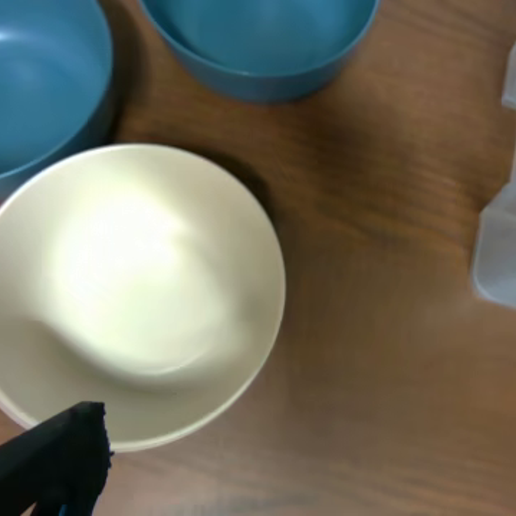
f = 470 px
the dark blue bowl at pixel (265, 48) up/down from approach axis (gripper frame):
59 millimetres up.
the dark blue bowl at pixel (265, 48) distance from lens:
377 millimetres.
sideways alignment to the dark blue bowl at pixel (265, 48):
45 millimetres to the left.
